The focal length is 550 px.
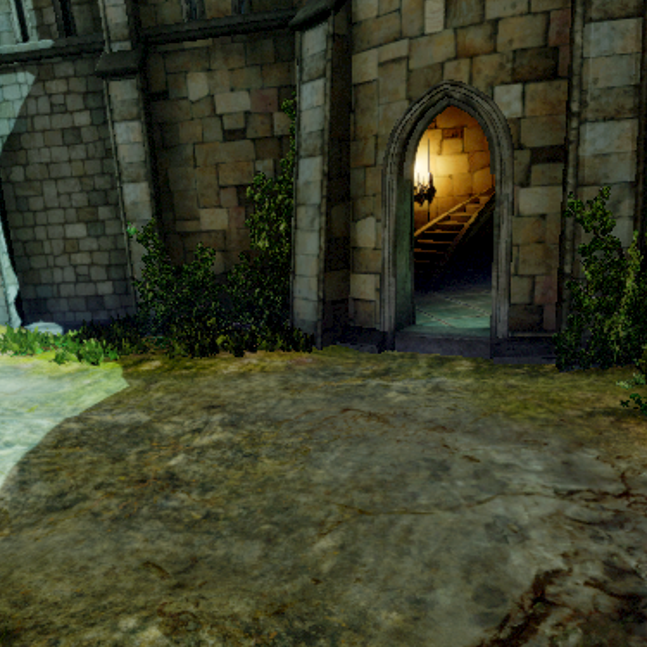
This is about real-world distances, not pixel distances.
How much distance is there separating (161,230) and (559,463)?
9254 millimetres

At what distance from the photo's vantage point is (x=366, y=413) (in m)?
6.51

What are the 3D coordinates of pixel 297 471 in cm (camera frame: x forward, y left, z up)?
(516, 26, -144)

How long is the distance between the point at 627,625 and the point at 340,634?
1.65 meters

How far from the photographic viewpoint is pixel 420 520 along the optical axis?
4.27 meters

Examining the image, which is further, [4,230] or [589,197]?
[4,230]

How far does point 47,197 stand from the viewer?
12013 millimetres

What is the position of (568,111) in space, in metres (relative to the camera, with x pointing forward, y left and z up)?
(8.01, -3.32, 2.84)

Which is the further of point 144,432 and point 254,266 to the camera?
point 254,266

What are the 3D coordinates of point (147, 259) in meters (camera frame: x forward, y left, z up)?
(11.24, 3.60, 1.24)

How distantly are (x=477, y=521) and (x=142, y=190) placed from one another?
31.3 feet

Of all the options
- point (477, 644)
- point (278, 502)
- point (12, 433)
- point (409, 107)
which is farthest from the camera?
point (409, 107)

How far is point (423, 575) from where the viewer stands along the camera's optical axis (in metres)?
3.62

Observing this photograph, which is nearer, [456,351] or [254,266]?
[456,351]

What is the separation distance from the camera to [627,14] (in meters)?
7.43

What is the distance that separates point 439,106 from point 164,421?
622 centimetres

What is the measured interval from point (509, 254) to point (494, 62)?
8.75 ft

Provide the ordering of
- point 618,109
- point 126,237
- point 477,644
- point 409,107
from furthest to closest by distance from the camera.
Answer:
point 126,237, point 409,107, point 618,109, point 477,644

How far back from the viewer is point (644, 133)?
749 cm

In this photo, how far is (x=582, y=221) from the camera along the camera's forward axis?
758 centimetres

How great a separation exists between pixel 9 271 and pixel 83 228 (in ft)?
6.41

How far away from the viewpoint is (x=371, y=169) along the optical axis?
9.49m

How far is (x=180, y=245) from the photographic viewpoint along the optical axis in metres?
11.9
